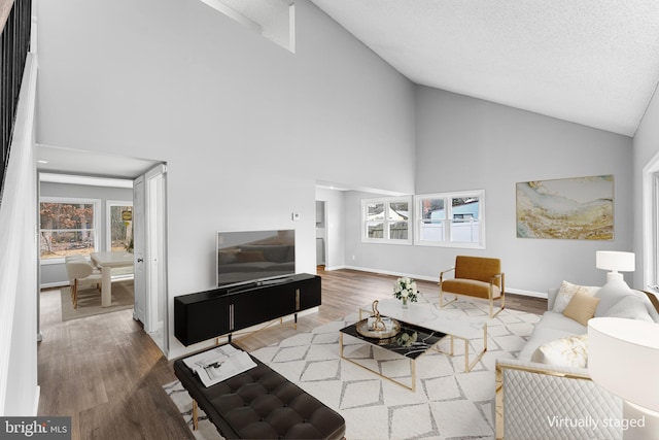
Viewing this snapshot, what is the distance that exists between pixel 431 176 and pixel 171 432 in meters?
6.39

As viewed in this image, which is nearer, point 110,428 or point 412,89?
point 110,428

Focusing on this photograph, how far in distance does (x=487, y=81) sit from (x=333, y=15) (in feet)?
9.18

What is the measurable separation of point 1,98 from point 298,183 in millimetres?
3519

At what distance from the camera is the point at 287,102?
14.5 feet

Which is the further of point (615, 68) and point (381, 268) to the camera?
point (381, 268)

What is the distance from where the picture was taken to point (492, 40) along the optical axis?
3.16 m

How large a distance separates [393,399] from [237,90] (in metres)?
3.92

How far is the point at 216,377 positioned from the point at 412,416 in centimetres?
150

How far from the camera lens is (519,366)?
1.61 meters

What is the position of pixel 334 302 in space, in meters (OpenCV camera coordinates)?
(0.08, 1.48, 5.25)

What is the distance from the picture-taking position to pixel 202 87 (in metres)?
3.50

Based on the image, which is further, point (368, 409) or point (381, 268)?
point (381, 268)

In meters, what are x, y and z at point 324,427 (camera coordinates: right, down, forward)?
(-0.02, 1.11, 1.57)

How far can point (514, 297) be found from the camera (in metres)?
5.43

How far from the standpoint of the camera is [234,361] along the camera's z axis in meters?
2.21

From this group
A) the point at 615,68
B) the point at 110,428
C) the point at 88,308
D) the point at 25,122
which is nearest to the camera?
the point at 25,122

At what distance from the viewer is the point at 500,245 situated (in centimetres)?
578

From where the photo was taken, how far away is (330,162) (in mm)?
5016

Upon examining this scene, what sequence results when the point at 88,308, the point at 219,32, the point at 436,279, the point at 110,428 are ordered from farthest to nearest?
the point at 436,279 → the point at 88,308 → the point at 219,32 → the point at 110,428

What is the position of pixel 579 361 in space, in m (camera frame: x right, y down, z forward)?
(1.43, 0.81, 1.67)

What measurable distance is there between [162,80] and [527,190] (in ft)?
19.8

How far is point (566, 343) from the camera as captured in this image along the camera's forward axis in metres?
1.75
